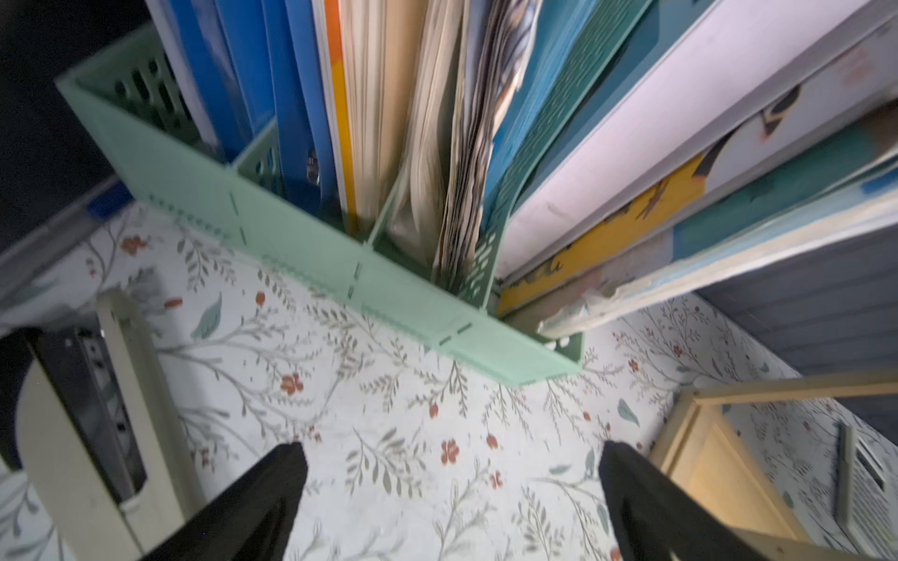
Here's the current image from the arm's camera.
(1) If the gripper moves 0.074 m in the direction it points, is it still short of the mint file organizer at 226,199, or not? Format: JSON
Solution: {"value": true}
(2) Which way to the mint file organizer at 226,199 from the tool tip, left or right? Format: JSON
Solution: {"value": "left"}
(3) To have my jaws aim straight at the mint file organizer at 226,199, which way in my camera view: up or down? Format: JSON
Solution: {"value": "up"}
